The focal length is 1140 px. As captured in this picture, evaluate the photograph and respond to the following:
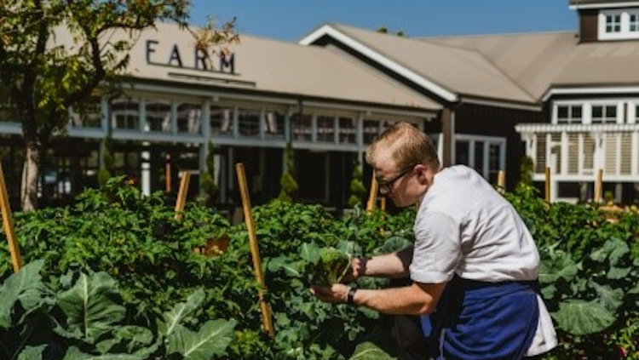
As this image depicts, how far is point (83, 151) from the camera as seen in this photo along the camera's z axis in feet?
81.5

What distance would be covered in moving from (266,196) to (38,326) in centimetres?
2828

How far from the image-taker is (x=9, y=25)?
48.0 feet

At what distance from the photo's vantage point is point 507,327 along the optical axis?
437 centimetres

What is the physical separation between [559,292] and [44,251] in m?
3.30

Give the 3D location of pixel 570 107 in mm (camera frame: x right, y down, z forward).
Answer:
(9312, -2688, 42281)

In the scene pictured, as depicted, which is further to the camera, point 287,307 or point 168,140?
point 168,140

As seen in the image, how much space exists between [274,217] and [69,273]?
7.17 feet

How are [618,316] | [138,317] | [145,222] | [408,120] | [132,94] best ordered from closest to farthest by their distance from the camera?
[138,317]
[145,222]
[618,316]
[132,94]
[408,120]

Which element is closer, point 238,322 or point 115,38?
point 238,322

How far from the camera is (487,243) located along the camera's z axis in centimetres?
425

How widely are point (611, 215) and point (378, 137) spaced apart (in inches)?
257

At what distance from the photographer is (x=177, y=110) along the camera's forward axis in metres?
27.9

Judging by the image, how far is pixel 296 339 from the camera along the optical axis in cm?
606

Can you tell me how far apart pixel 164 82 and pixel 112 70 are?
1069cm

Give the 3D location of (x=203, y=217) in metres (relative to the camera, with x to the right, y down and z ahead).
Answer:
(-0.67, 0.22, 6.59)

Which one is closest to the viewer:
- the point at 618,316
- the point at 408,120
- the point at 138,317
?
the point at 138,317

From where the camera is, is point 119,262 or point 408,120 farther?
point 408,120

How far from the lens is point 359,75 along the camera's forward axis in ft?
124

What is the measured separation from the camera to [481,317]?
4406 mm

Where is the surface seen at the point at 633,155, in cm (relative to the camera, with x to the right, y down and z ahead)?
(1042, -82, 3781)

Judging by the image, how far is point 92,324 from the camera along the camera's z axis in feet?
15.0

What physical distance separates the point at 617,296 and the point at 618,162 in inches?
1238
